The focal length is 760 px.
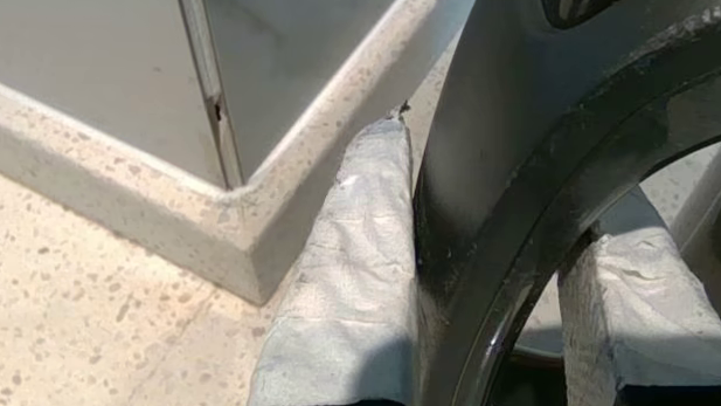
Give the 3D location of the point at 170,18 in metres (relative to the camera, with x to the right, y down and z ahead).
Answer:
(-0.051, -0.050, 0.207)

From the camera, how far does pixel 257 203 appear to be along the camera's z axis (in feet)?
0.880

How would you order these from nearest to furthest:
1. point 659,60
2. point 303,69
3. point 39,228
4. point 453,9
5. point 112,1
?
point 659,60 < point 112,1 < point 303,69 < point 39,228 < point 453,9

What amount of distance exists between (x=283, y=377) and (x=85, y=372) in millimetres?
211

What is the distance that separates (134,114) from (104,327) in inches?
3.19

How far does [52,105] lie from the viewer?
0.948 ft

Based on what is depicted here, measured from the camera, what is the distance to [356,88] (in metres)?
0.300

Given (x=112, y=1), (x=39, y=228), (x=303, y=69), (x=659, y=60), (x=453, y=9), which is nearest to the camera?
(x=659, y=60)

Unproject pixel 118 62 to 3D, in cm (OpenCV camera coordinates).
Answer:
(-7.4, -4.3, 24.0)

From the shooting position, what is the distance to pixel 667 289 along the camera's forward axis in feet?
0.307

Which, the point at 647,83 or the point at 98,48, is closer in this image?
the point at 647,83

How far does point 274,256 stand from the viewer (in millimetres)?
278

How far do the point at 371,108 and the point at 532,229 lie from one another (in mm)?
217

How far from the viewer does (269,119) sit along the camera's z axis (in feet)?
0.874

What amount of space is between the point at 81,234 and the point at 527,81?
255 mm

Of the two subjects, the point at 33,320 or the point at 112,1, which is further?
the point at 33,320

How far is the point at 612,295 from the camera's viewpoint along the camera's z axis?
0.093m

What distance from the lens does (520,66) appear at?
0.306 feet

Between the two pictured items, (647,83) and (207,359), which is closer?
(647,83)

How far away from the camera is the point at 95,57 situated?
0.245 metres

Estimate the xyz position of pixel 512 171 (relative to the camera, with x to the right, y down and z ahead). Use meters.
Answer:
(0.019, -0.004, 0.091)

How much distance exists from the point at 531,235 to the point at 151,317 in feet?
0.714

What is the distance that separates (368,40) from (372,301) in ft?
0.760
